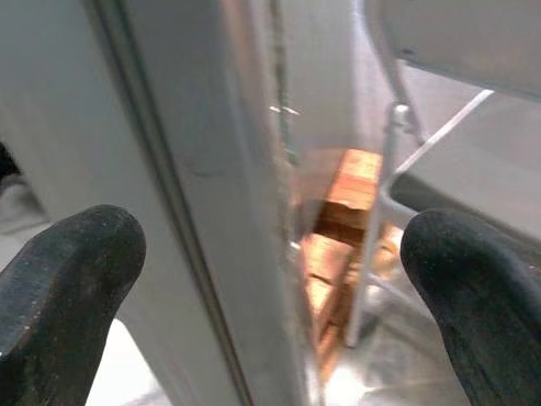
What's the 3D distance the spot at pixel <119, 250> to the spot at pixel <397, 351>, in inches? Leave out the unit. 34.3
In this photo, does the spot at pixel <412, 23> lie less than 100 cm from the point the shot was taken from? yes
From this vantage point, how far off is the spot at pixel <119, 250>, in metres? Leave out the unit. 0.088
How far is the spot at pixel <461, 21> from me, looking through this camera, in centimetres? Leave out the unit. 42.8
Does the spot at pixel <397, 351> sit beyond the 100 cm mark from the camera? no
